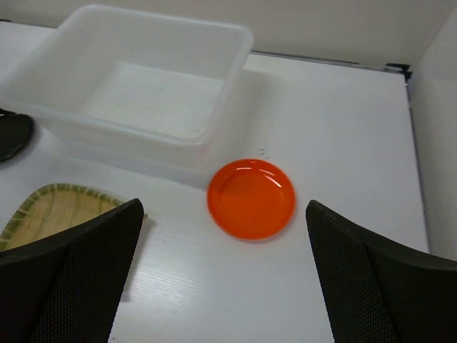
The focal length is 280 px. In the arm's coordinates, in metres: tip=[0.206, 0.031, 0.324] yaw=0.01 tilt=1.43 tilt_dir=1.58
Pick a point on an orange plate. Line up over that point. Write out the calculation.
Orange plate: pixel (251, 194)
Going straight down, the gripper lands at: (236, 293)
Offset right in the image ≈ 0.027 m
Offset up in the image ≈ 0.160 m
Image right, in the arm's axes = (cos(yaw), sin(yaw)) = (cos(0.01), sin(0.01)) = (1.000, 0.010)
Image up, in the arm's axes = (-sin(yaw), cos(yaw)) = (-0.010, 1.000)
Move = offset right × image right + offset up × image up = 0.027 × (1.000, 0.010) + 0.160 × (-0.010, 1.000) = (0.025, 0.160) m
Goal = tip + move = (0.206, 0.031) + (0.025, 0.160) = (0.231, 0.191) m
Distance to move = √(0.025² + 0.160²) = 0.162 m
Lined up to begin with (within 0.02 m)? 0.162 ≥ 0.02, so no
